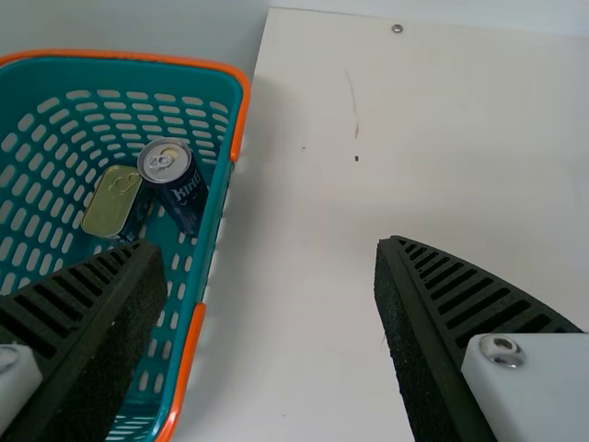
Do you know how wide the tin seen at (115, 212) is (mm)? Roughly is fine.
approximately 66mm
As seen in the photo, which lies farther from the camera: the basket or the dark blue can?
the basket
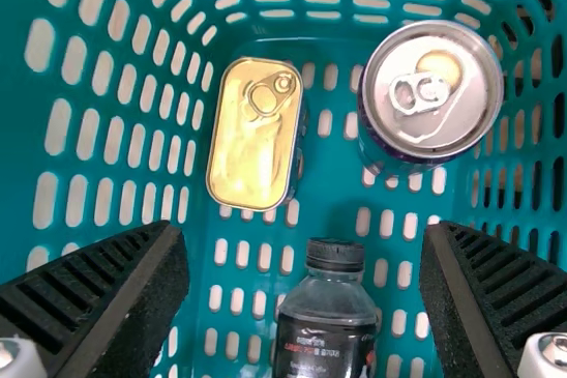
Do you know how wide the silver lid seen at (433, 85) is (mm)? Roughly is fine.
approximately 55mm
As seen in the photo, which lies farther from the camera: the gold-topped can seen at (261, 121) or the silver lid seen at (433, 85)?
the gold-topped can
